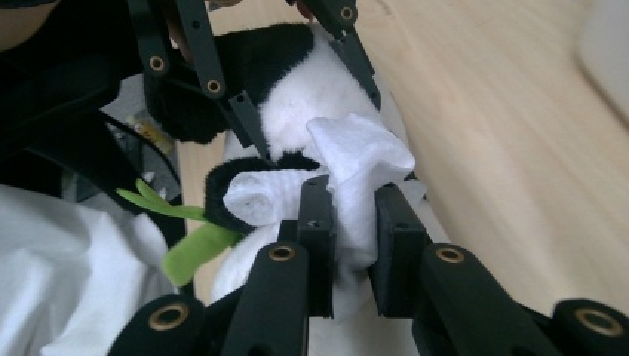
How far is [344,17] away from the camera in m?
0.14

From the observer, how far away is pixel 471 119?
0.855 feet

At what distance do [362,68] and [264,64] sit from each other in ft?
0.14

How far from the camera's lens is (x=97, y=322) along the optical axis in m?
0.29

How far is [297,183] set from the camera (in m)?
0.10

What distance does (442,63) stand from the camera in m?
0.29

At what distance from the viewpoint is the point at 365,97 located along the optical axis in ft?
0.48

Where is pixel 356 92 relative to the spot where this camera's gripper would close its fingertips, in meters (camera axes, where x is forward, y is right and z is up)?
(0.032, 0.010, 0.045)

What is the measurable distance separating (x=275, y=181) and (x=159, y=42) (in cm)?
7.5

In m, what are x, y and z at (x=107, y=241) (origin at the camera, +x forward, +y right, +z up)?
(0.346, -0.224, -0.068)

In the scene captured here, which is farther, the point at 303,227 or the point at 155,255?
the point at 155,255

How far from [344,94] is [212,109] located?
2.40 inches

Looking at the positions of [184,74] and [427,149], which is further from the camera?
[427,149]

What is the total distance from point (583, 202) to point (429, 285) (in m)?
0.21

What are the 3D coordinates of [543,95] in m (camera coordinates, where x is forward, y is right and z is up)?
(0.253, 0.181, 0.065)

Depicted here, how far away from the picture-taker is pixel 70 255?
345mm

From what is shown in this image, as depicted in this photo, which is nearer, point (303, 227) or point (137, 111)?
point (303, 227)

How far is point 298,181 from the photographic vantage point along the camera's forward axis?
101 millimetres

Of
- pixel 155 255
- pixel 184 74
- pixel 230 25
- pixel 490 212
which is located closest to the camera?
pixel 184 74

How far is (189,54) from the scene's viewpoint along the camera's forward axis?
13.7 cm

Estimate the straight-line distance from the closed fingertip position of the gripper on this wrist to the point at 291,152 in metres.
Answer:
0.04

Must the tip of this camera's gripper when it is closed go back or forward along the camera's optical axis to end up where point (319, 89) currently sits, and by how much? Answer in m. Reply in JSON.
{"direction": "forward", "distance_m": 0.026}

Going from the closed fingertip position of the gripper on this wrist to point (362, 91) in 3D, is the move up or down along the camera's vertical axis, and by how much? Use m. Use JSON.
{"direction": "up", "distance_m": 0.046}

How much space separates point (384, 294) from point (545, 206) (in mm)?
197

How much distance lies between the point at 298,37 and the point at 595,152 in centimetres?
22.2

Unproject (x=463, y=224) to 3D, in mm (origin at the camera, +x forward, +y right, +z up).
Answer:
(224, 104, -33)

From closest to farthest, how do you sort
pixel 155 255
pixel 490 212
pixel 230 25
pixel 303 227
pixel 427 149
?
pixel 303 227
pixel 490 212
pixel 427 149
pixel 155 255
pixel 230 25
